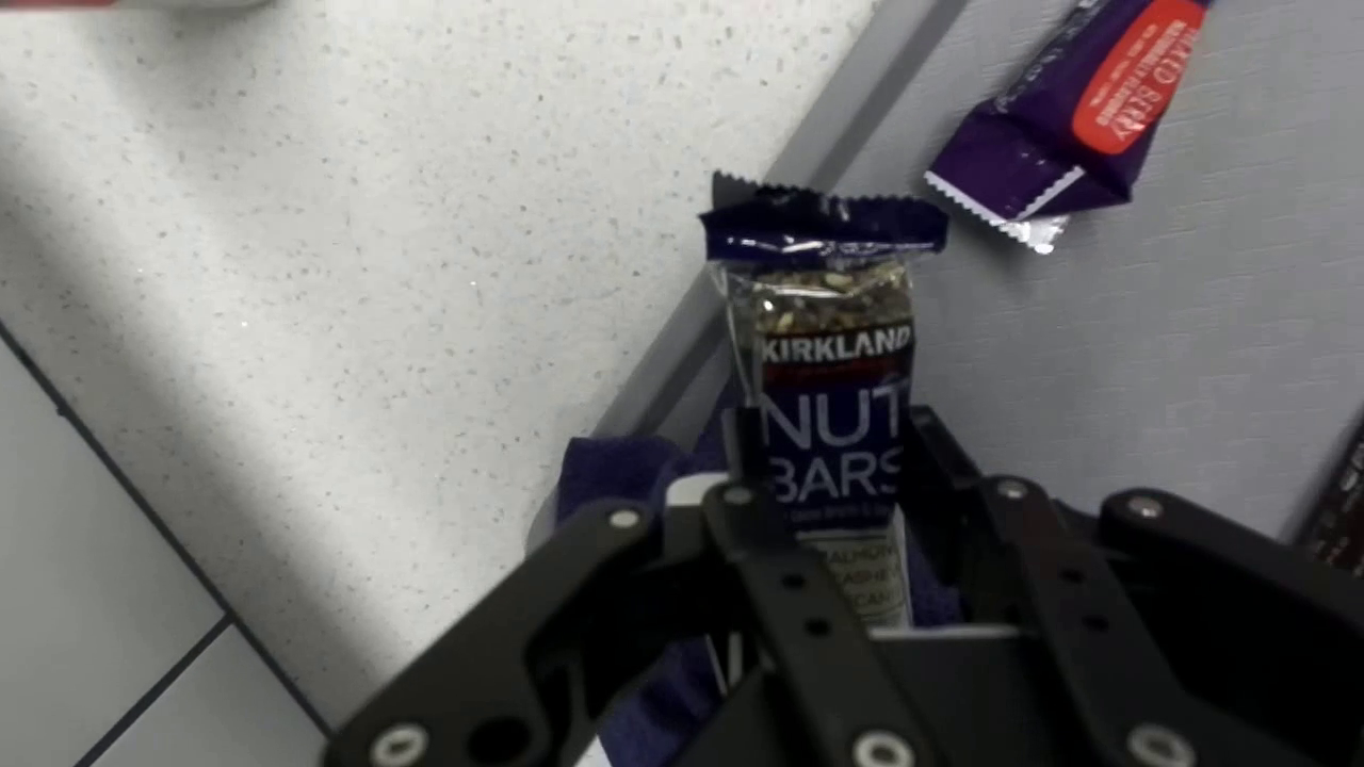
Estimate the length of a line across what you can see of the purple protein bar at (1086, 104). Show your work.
True span: about 3.7 cm
Edges: (1031, 65), (1149, 148)
Span in pixels = sqrt((1149 - 1031)^2 + (148 - 65)^2) = 144 px
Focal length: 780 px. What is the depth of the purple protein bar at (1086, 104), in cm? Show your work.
Depth = focal length * true span / span in pixels = 780 * 3.7 / 144 = 20.0 cm
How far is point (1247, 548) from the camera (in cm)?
10.7
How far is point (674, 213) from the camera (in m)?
0.26
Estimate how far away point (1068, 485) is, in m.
0.27
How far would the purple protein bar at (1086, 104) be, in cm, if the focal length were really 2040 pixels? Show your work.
Depth = focal length * true span / span in pixels = 2040 * 3.7 / 144 = 52.4 cm
